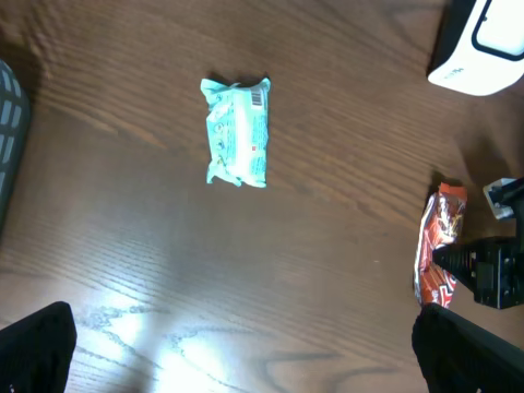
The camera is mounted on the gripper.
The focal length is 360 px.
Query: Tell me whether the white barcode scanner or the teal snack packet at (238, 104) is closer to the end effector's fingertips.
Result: teal snack packet
